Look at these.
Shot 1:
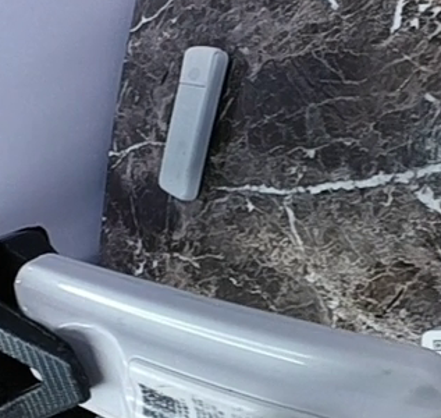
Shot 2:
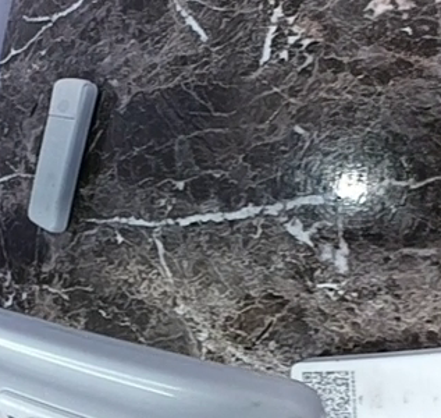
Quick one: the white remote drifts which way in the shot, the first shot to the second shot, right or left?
left
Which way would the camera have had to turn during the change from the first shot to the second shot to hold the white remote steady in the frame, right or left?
left
